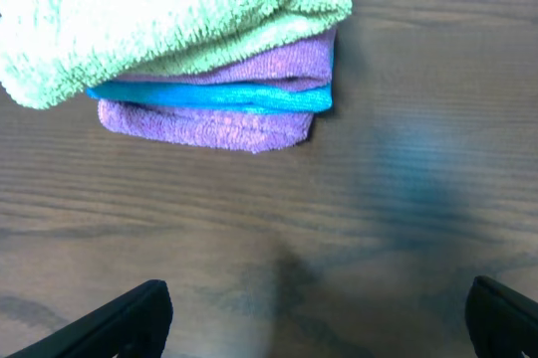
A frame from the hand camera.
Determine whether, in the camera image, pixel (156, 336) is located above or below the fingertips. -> below
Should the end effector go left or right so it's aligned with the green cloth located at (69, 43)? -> left
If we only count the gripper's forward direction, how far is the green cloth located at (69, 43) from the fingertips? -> 78 millimeters
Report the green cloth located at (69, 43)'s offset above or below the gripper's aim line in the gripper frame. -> 64 millimeters up
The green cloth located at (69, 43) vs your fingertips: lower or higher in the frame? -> higher
